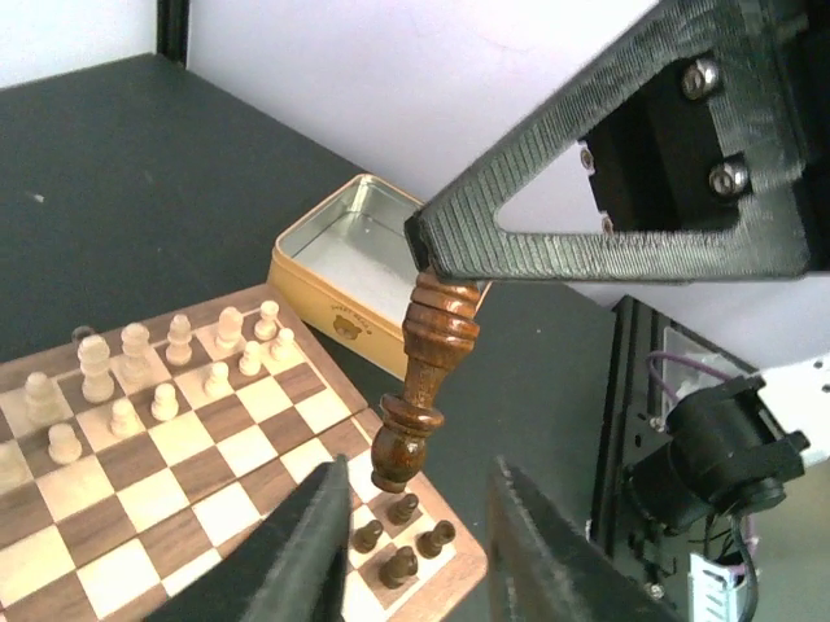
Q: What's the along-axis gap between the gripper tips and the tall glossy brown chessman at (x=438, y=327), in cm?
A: Around 3 centimetres to go.
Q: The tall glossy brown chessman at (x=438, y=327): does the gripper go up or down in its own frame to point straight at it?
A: Shift up.
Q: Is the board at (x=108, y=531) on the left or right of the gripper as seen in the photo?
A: From what I can see, left.
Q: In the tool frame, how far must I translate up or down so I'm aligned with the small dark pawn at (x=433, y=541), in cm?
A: Shift 20 centimetres down.
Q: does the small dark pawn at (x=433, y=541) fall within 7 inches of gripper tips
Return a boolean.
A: false
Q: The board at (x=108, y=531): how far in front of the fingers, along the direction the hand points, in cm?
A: 12 centimetres more.
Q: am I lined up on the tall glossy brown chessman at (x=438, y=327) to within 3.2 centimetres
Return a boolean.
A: true
